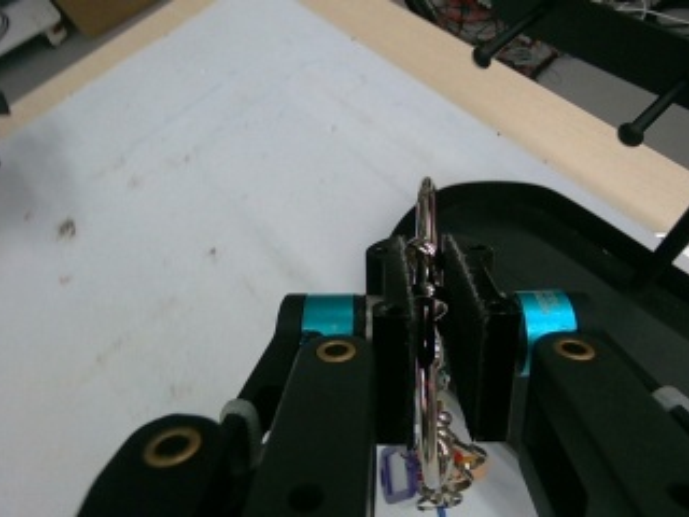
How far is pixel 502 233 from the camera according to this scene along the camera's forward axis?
345 mm

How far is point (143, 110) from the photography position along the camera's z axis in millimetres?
509

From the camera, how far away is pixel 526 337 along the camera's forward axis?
78 mm

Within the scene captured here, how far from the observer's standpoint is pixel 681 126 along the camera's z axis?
1.116m

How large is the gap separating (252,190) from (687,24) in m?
1.486

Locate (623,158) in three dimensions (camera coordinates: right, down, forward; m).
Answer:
(0.223, -0.080, 0.358)

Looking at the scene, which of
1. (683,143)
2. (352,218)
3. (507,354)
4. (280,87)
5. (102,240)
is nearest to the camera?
(507,354)

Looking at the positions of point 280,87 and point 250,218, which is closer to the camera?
point 250,218

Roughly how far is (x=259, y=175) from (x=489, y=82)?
0.742 feet

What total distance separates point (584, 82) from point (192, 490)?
1.442 meters

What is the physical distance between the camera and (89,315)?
1.312 feet

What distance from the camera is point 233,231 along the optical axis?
406 millimetres

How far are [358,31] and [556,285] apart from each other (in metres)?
0.338

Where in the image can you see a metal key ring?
[423,324]

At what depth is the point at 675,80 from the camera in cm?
16.4

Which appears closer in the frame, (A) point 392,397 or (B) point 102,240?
(A) point 392,397

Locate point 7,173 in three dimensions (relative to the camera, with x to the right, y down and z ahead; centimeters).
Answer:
(-35.0, -8.9, 51.0)

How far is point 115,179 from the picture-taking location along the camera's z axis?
46.9 centimetres
